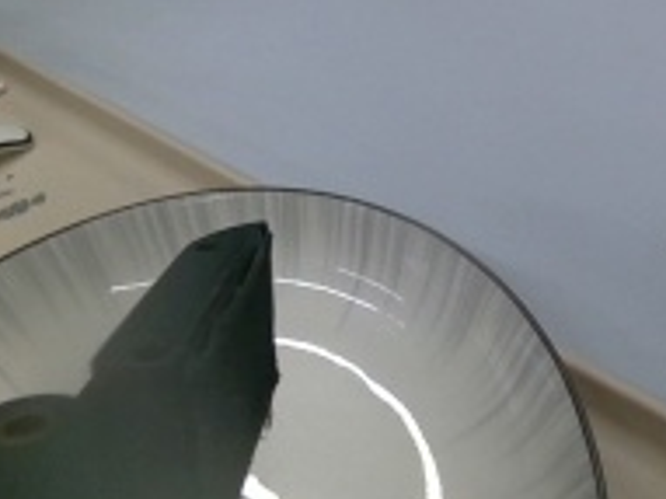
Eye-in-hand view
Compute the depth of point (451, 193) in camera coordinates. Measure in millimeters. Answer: 240 mm.
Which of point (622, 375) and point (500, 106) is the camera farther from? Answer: Point (500, 106).
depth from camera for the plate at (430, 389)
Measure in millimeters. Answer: 188 mm.
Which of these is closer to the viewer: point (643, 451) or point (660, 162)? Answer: Point (643, 451).
